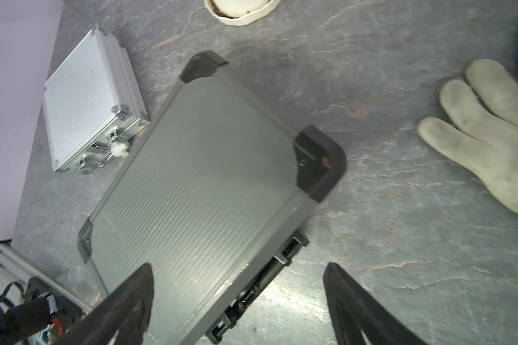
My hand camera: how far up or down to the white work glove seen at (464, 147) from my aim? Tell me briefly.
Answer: 1.2 cm up in the wrist view.
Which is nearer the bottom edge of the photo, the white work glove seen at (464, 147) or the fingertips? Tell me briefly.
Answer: The fingertips are nearer the bottom of the photo than the white work glove seen at (464, 147).
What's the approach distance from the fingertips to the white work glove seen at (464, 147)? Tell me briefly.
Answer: 12.6 cm more.
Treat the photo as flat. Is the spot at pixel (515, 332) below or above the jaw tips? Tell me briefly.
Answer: In the photo, the spot at pixel (515, 332) is below the jaw tips.
